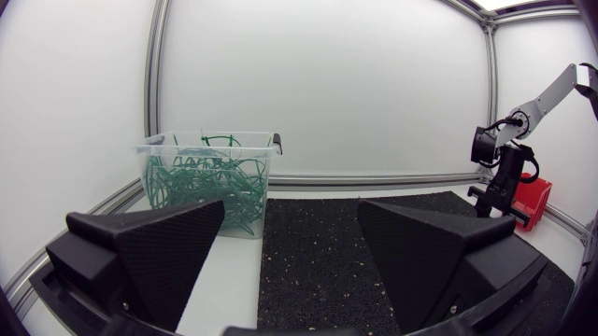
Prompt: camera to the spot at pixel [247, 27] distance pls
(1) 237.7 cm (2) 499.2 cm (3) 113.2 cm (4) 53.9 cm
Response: (4)

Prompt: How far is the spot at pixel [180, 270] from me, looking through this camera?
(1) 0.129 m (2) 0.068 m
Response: (2)

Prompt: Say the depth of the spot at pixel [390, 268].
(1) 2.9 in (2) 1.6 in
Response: (1)

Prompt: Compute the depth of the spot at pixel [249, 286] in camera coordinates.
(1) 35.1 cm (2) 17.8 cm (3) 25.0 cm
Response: (3)

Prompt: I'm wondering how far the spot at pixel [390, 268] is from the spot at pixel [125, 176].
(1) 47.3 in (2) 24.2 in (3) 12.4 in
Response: (2)

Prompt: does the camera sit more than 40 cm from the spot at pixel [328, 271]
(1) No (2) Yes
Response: (1)

